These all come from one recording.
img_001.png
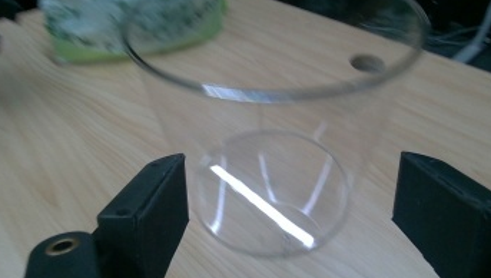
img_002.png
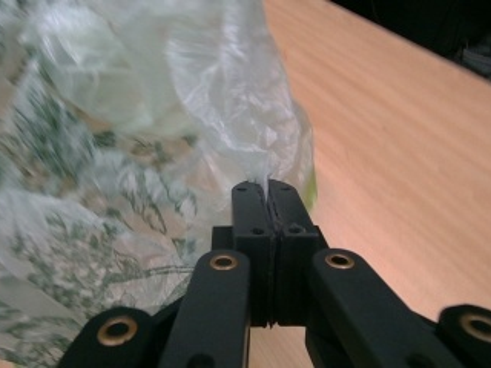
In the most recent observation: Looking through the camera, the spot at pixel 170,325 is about 63 mm away.
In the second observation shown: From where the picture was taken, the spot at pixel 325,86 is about 432 mm away.
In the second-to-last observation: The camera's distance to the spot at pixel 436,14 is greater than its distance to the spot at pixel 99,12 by 1419 mm.
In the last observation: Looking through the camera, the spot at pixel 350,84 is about 434 mm away.
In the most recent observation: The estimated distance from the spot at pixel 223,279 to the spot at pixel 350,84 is 422 mm.
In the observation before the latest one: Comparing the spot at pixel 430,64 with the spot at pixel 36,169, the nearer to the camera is the spot at pixel 36,169.
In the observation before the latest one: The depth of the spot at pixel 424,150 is 303 mm.
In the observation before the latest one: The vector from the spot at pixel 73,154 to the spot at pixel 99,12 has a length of 218 mm.
